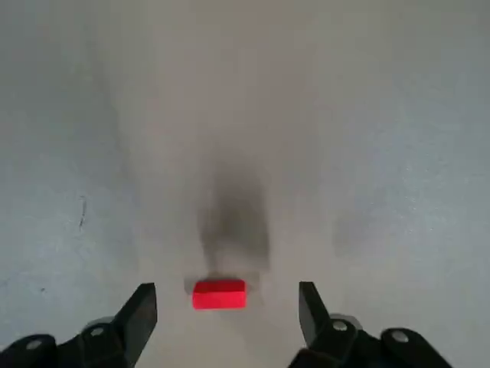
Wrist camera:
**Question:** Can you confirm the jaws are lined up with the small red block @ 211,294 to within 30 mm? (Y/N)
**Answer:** Y

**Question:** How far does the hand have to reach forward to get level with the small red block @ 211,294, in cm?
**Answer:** 1.7 cm

